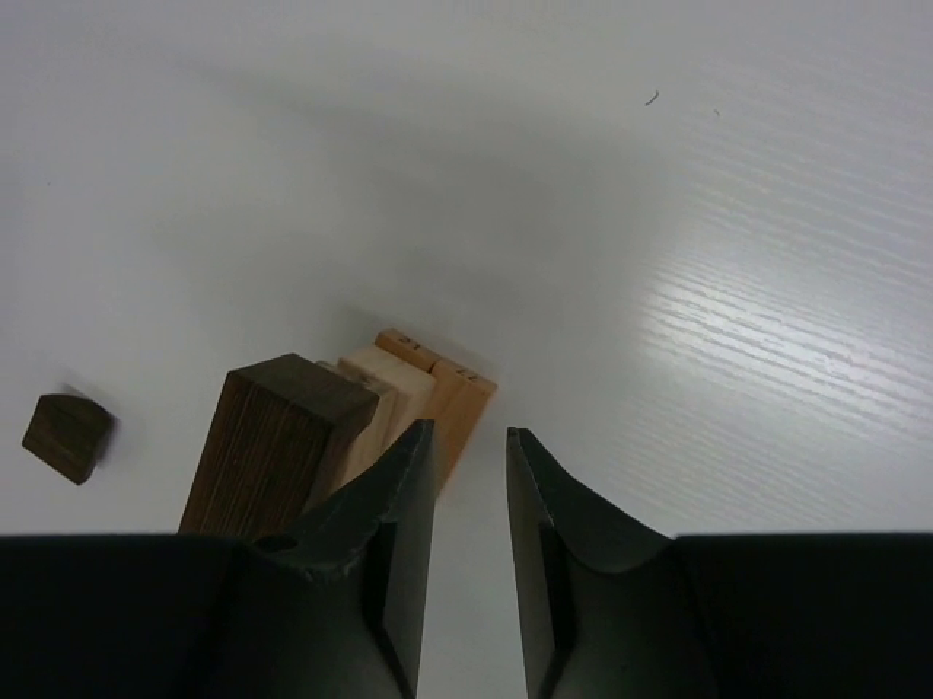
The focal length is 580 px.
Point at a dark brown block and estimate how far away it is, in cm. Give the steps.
Pixel: (289, 415)
Endpoints: (209, 434), (339, 477)
Span in pixels = sqrt((339 - 209)**2 + (477 - 434)**2) = 137 px
Real span ~ 3.4 cm
Distance from the camera = focal length * real span / span in pixels = 580 * 3.4 / 137 = 14.4 cm
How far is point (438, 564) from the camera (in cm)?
24.6
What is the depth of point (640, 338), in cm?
21.3
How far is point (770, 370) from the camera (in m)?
0.20
